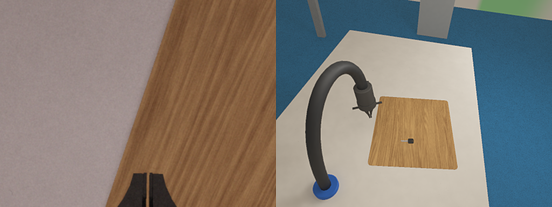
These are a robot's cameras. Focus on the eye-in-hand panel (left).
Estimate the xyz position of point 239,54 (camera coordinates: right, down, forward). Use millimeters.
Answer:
(75, -36, 233)

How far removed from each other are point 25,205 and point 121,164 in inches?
3.36

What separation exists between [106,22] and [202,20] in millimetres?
67

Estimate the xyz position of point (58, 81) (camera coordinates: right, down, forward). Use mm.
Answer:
(-57, -16, 233)

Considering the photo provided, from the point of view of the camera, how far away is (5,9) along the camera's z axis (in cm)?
21.8

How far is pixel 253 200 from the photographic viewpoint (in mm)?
268

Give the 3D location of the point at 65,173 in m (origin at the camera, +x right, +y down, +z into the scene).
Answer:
(-0.057, 0.056, 0.252)

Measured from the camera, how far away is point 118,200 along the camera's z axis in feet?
0.854

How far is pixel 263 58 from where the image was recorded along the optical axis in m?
0.235

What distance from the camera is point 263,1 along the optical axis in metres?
0.224

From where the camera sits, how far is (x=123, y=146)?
0.249 metres

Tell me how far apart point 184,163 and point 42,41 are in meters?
0.141

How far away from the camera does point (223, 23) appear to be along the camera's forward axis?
22.7 cm

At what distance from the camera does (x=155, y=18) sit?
22.4 centimetres

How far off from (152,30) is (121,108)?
6.1cm

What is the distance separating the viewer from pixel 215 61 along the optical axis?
234 millimetres
